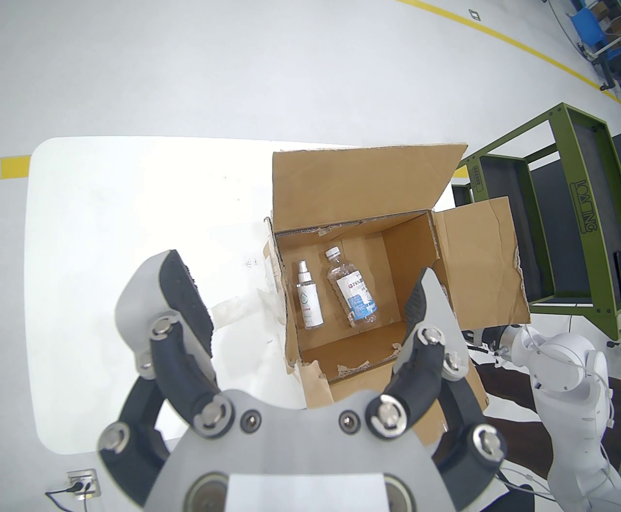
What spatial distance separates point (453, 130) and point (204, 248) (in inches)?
74.90

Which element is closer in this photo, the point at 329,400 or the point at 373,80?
the point at 329,400

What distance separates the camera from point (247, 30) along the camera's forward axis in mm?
1235

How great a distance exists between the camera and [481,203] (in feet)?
1.308

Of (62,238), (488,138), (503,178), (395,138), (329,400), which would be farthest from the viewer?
(488,138)

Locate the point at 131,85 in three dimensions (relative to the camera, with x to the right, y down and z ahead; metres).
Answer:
(-0.816, -0.823, 1.029)

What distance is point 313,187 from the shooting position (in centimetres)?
30.8

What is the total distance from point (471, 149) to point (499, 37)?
1.607 metres

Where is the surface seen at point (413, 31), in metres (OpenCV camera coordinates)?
(0.835, -1.722, 1.620)

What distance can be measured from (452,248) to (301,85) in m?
1.329

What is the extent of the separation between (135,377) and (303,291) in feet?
1.145

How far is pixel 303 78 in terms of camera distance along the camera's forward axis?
4.244 ft

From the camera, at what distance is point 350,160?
11.58 inches

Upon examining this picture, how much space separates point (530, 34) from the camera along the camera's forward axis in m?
2.218

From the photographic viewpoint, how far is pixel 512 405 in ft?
4.409

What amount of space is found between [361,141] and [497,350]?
1.263m

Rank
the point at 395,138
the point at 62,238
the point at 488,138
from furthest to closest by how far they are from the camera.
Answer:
the point at 488,138
the point at 395,138
the point at 62,238

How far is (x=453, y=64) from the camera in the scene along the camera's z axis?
169.6 centimetres

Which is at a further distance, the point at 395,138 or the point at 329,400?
the point at 395,138

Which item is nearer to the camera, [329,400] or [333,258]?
[329,400]

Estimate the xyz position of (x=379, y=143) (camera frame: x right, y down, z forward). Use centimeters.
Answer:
(46.6, -69.9, 138.6)

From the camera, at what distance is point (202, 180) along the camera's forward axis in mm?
483

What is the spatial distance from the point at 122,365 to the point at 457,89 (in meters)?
2.454
